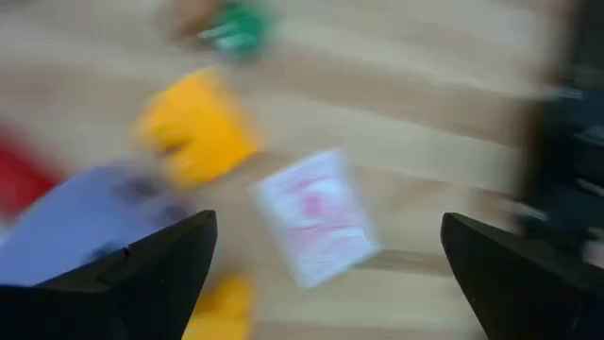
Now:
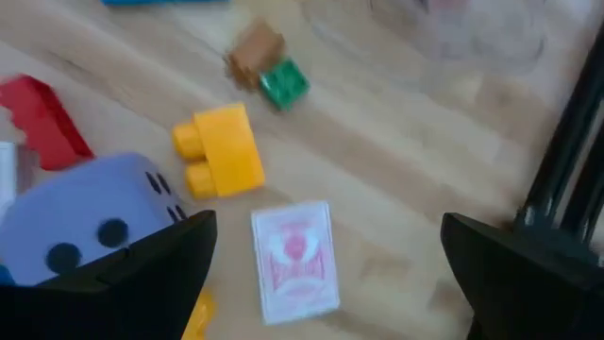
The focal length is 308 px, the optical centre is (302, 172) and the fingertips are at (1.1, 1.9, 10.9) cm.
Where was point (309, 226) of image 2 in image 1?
[320, 179]
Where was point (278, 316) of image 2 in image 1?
[317, 277]
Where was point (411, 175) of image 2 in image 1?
[416, 87]
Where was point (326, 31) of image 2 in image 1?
out of view
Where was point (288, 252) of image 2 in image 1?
[306, 211]
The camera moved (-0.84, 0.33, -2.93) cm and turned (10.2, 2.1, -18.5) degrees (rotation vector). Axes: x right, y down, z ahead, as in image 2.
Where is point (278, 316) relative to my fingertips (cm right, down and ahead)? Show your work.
Match in image 1: (317, 277)
Lens distortion: small
Without the rotation = (317, 277) rotated by (-10.2, -2.1, 18.5) degrees = (260, 339)
Parallax in y = 339 − 316 = 23 px
Pixels from centre = 339 − 172 = 167 px
Depth = (focal length × move down − pixels from centre × move ahead) ÷ parallax = (308 × 0.33 − 167 × (-2.93)) ÷ 23 = (101.64 − (-489.31)) ÷ 23 = 590.95 ÷ 23 = 25.7 cm
Right of the camera ≈ -2.0 cm
Down from the camera ≈ 12.2 cm
From the fingertips = (right, down, depth) − fingertips = (-2.0, 12.2, 25.7) − (1.1, 1.9, 10.9) = (-3.1, 10.3, 14.8) cm
Would closing now pinch that exact spot? no
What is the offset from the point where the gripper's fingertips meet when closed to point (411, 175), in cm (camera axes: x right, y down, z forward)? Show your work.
Match in image 1: (416, 87)
Lens distortion: small
Without the rotation = (416, 87) rotated by (-10.2, -2.1, 18.5) degrees = (413, 181)
Parallax in y = 181 − 175 = 6 px, too small to triangulate
Depth by eye ≈ 29.7 cm
Right of the camera = (x − centre x) × depth ÷ focal length = (411 − 302) × 29.7 ÷ 308 = 10.5 cm
Down from the camera = (y − centre y) × depth ÷ focal length = (175 − 172) × 29.7 ÷ 308 = 0.3 cm
From the fingertips = (right, down, depth) − fingertips = (10.5, 0.3, 29.7) − (1.1, 1.9, 10.9) = (9.4, -1.6, 18.8) cm
Would closing now pinch that exact spot? no
